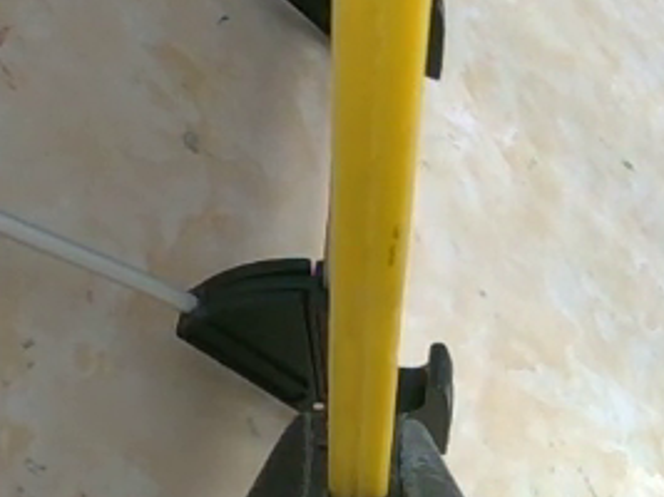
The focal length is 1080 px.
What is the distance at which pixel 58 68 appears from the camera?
0.282 metres

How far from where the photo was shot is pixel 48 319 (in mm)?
237

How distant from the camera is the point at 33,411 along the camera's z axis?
222 mm

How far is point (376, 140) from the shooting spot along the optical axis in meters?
0.081

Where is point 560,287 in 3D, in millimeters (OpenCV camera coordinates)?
(82, 14, 384)

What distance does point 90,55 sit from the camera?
29.2 cm

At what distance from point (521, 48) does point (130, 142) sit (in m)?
0.236

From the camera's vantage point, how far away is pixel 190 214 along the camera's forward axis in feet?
0.929

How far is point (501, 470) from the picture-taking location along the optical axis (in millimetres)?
308

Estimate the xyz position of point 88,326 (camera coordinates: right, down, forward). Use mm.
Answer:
(-55, 18, 243)

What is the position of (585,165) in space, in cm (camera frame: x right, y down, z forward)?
(10.6, -3.4, 44.9)

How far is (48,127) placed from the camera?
0.268 meters

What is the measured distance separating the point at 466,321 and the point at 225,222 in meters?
0.089

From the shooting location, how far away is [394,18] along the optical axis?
0.074 meters

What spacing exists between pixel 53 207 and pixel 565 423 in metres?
0.177

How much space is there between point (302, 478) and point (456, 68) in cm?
32.8
